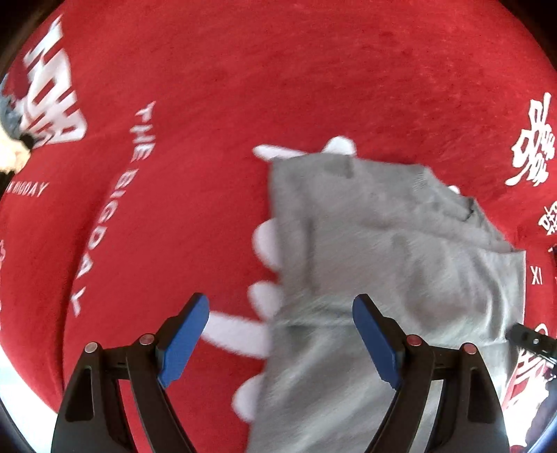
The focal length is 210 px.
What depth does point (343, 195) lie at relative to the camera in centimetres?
21.3

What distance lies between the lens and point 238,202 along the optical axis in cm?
20.4

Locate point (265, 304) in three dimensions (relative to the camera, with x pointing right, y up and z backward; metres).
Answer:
(-0.011, -0.058, -0.169)

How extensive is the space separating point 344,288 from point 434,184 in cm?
20.9

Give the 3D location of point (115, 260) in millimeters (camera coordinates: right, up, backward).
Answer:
(-161, -26, -165)

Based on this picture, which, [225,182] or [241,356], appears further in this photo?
[225,182]

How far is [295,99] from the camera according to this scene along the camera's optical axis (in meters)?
0.20

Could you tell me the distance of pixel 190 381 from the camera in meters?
0.14

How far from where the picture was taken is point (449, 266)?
19.3cm

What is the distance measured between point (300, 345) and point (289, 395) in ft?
0.14

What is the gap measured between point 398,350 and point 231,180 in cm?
20.3

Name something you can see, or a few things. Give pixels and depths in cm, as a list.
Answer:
- garment [400, 244]: 19.6 cm

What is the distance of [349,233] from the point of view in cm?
19.6

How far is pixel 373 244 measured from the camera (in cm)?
19.2

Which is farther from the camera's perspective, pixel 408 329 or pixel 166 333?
pixel 408 329

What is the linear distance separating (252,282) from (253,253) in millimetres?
26

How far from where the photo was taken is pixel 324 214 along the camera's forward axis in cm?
20.3

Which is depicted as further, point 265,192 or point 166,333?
point 265,192
